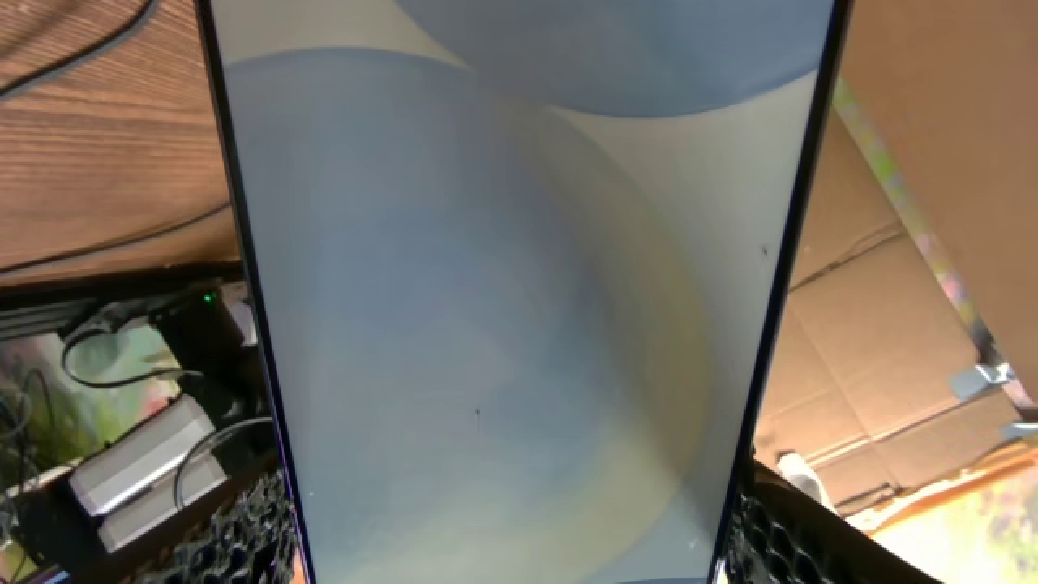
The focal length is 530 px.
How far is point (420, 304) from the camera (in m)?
0.07
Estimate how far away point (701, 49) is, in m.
0.06
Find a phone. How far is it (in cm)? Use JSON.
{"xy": [521, 164], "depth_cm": 6.9}
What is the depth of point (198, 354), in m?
0.49
